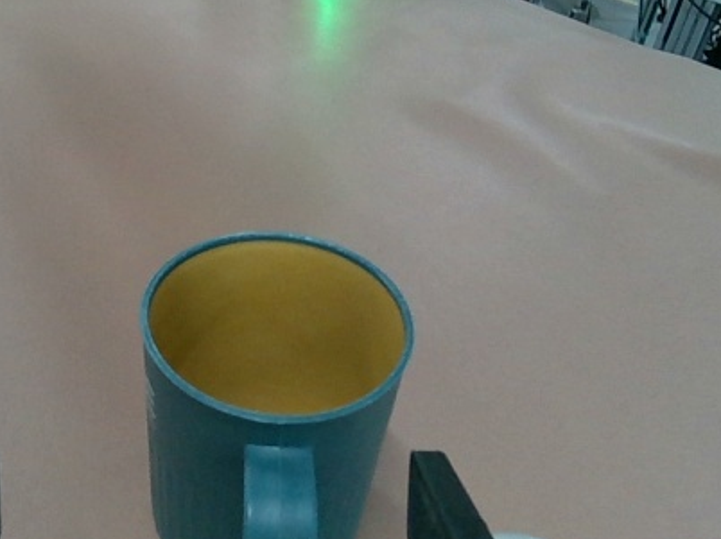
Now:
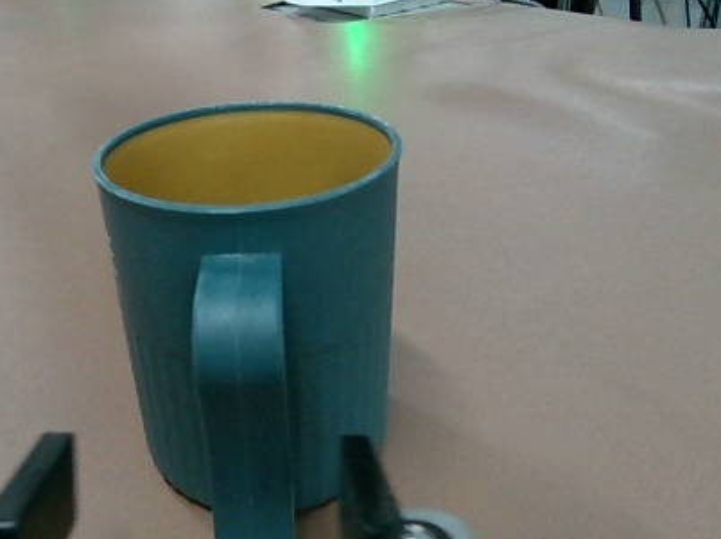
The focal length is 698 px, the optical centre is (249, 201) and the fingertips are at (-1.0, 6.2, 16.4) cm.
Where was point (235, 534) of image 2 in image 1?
out of view
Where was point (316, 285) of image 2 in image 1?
[336, 458]
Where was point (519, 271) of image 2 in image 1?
[474, 344]
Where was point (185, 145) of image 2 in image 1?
[216, 279]
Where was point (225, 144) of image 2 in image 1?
[250, 275]
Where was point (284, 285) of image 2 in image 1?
[316, 476]
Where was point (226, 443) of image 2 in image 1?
out of view
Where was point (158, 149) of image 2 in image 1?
[193, 287]
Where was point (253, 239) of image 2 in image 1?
[291, 435]
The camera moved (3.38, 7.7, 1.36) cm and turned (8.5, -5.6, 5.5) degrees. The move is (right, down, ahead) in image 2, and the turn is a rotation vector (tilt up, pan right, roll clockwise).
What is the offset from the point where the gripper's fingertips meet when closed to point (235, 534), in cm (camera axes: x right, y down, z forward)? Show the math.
Match in image 1: out of view, so can't triangulate
Estimated depth ≈ 15.3 cm
Right of the camera = (x − centre x) × depth / focal length = (235 − 249) × 15.3 / 698 = -0.3 cm
Down from the camera = (y − centre y) × depth / focal length = (534 − 201) × 15.3 / 698 = 7.3 cm
Offset = (right, down, depth) − fingertips = (-0.3, 7.3, 15.3) − (-1.0, 6.2, 16.4) = (0.7, 1.1, -1.1) cm
Between the fingers? maybe
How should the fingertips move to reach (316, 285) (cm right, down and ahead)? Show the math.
Match in image 1: (336, 458)
Lens distortion: small
Corrected for the turn = (336, 458) rotated by (-8.5, 5.6, -5.5) degrees = (447, 576)
Disparity in y = 576 − 285 = 291 px
Pixels from centre = 576 − 201 = 375 px
Depth = (focal length × move down − pixels from centre × move ahead) / disparity = (698 × 7.7 − 375 × 1.36) / 291 = (5374.6 − 510) / 291 = 4864.6 / 291 = 16.7 cm
Right of the camera = (x − centre x) × depth / focal length = (316 − 249) × 16.7 / 698 = 1.6 cm
Down from the camera = (y − centre y) × depth / focal length = (285 − 201) × 16.7 / 698 = 2.0 cm
Offset = (right, down, depth) − fingertips = (1.6, 2.0, 16.7) − (-1.0, 6.2, 16.4) = (2.6, -4.2, 0.3) cm
Between the fingers? no
